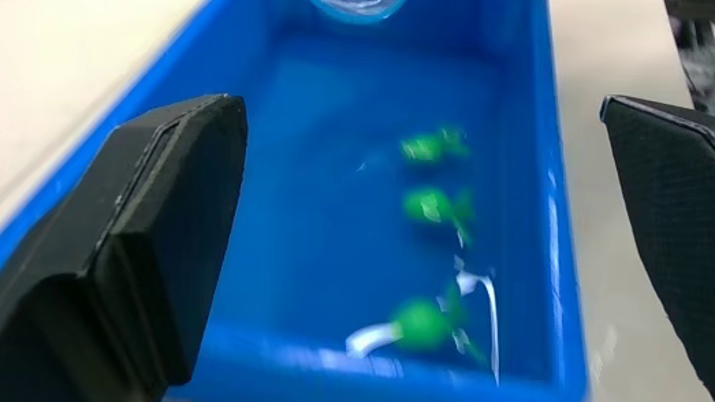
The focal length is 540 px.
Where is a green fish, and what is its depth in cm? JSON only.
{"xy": [444, 142], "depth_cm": 29.2}
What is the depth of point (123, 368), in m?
0.06
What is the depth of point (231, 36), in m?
0.29
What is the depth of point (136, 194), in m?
0.06
